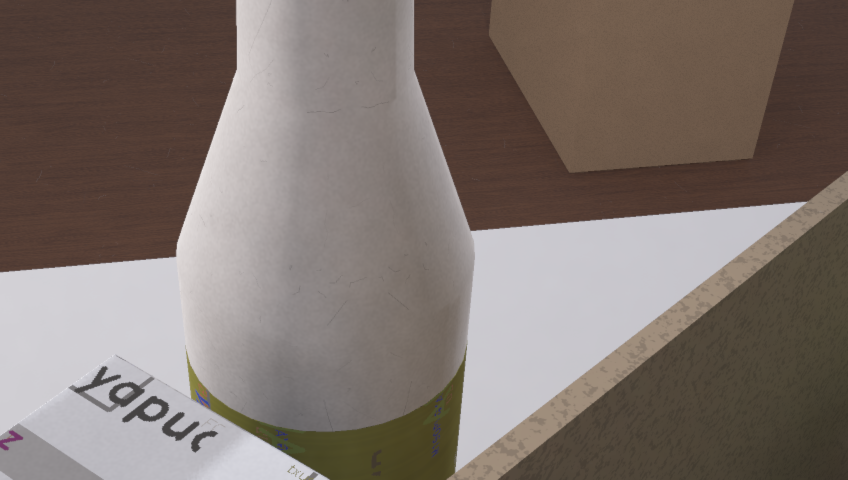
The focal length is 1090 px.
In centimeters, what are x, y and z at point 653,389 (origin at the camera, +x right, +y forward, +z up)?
(3.3, 15.6, -2.1)

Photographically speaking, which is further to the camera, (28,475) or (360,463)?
(360,463)

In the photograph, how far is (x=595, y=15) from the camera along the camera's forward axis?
1.493 meters

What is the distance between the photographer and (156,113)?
1735 millimetres

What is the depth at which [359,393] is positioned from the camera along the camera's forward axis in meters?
0.205

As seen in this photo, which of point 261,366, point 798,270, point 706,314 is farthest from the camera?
point 261,366

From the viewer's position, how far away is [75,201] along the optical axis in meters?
1.528

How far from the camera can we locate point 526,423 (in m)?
0.138

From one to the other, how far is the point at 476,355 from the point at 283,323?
0.693ft

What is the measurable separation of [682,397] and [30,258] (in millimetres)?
1368

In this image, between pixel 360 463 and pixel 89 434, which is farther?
pixel 360 463

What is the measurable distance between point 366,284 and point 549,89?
1.539 metres

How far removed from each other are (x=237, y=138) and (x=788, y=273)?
9.7cm

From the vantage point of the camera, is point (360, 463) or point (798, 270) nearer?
point (798, 270)

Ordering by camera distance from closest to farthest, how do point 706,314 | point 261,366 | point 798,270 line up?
point 706,314 → point 798,270 → point 261,366

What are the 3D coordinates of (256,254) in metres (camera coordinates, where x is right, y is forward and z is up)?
(-0.030, 0.194, -0.003)

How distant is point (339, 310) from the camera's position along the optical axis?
19.5cm

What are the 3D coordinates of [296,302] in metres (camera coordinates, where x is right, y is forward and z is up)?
(-0.023, 0.194, -0.011)

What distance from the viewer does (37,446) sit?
183mm

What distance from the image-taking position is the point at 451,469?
246mm

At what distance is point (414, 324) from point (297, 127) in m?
0.043

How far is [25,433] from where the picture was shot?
18.5 centimetres

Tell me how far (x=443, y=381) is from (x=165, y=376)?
191 millimetres
